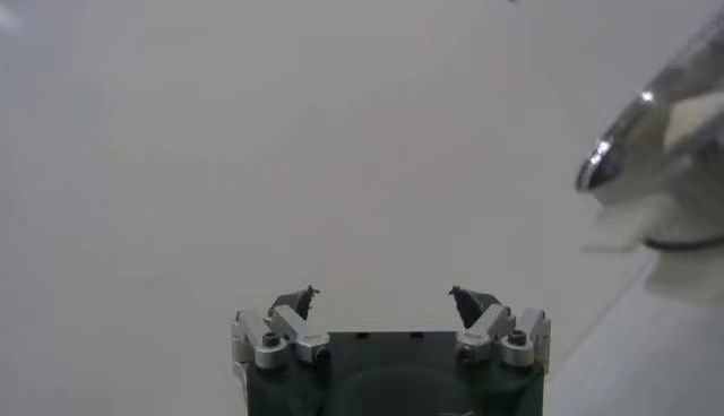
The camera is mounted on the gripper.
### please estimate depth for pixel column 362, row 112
Around 63.5 cm.

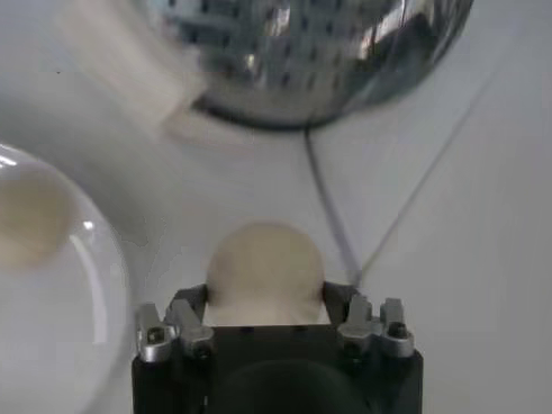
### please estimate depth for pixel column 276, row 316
Around 22.8 cm.

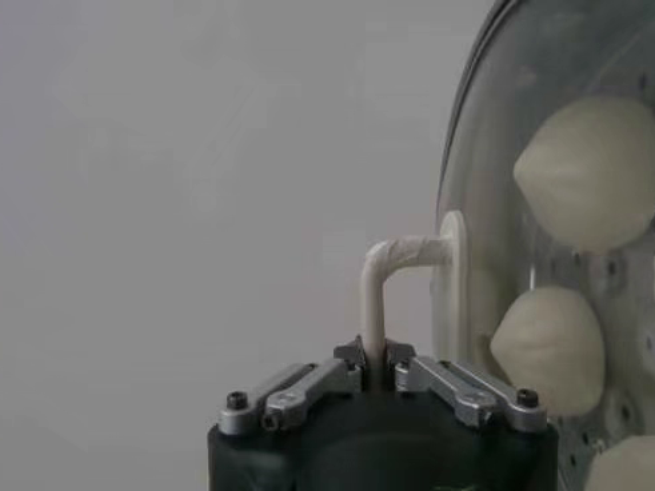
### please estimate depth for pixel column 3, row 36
Around 57.4 cm.

